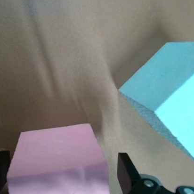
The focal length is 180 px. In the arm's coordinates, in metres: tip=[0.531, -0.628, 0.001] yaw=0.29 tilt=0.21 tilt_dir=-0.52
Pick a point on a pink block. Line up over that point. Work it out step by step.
Pink block: at (57, 161)
Spot straight below the gripper: (63, 156)
Error right in the picture ~ -0.007 m
Error up in the picture ~ 0.028 m (as if seen from straight overhead; perspective puts the point's pixel below the landing spot)
Picture right, in the arm's axes = (cos(yaw), sin(yaw)) = (cos(0.29), sin(0.29)) = (0.958, 0.286)
Picture up, in the arm's axes = (-sin(yaw), cos(yaw)) = (-0.286, 0.958)
Move = error right * picture right + error up * picture up = -0.007 * (0.958, 0.286) + 0.028 * (-0.286, 0.958) = (-0.015, 0.025) m
Goal = tip + move = (0.531, -0.628) + (-0.015, 0.025) = (0.516, -0.603) m
Distance to move = sqrt((-0.015)**2 + 0.025**2) = 0.029 m
Lined up before the move (within 0.02 m)? 0.029 >= 0.02, so no
